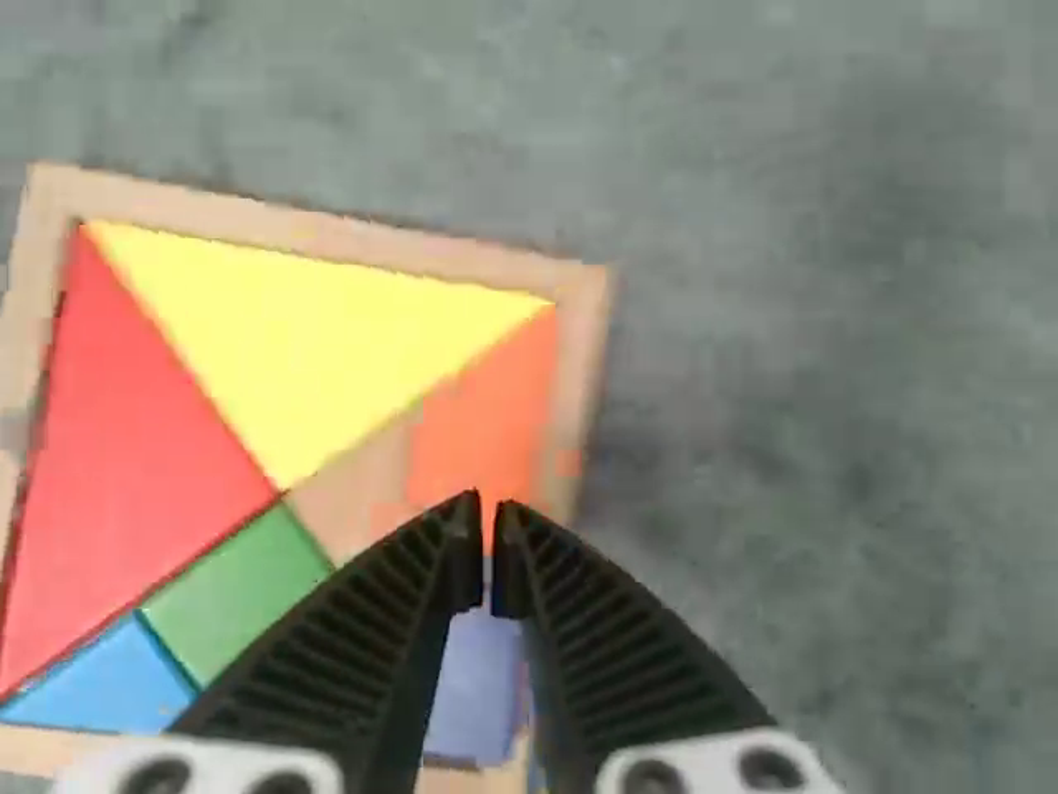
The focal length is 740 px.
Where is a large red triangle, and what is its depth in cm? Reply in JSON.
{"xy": [123, 430], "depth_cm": 15.0}
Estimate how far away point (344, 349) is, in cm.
15.6
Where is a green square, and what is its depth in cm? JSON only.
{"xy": [240, 588], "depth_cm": 15.3}
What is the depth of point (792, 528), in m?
0.174
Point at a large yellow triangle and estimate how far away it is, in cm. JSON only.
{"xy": [313, 341], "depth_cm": 15.5}
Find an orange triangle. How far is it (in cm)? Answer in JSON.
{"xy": [486, 420], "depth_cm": 16.0}
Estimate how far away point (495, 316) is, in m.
0.160
